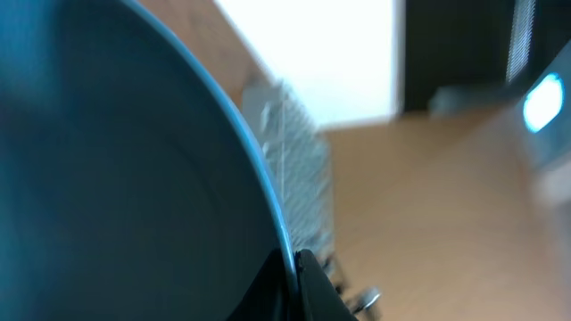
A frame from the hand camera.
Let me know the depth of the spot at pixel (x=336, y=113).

112.3 cm

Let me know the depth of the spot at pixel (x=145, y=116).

10.8 cm

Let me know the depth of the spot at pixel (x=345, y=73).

87.3 cm

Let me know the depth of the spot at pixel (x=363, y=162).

117.5 cm

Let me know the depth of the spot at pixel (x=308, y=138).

91.3 cm

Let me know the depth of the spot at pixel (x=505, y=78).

100.1 cm

